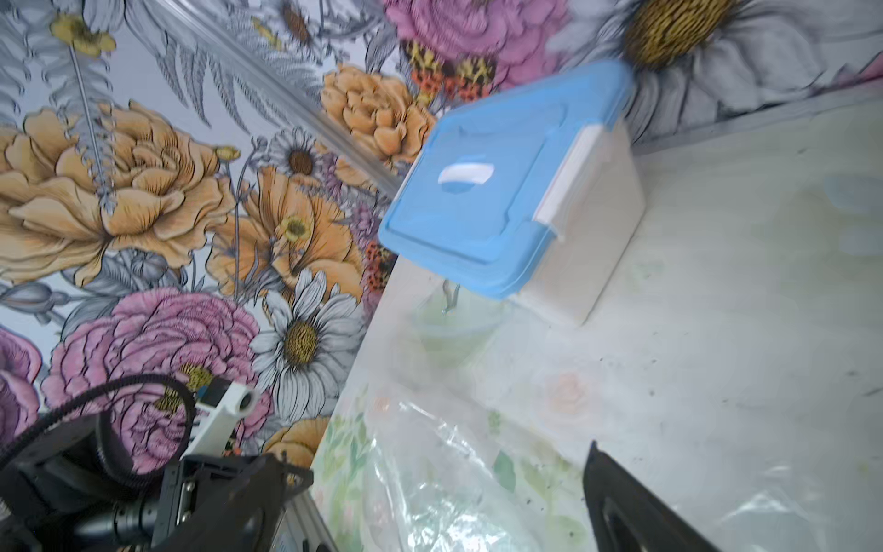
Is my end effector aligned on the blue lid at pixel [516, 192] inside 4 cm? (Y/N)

N

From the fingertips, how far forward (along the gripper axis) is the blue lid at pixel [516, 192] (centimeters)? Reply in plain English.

The remaining forward travel before the fingers are even with the blue lid at pixel [516, 192] is 26.3 cm.

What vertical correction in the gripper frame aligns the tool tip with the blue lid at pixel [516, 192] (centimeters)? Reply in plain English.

The gripper's vertical error to the blue lid at pixel [516, 192], expressed in its own frame, is 2.9 cm up.

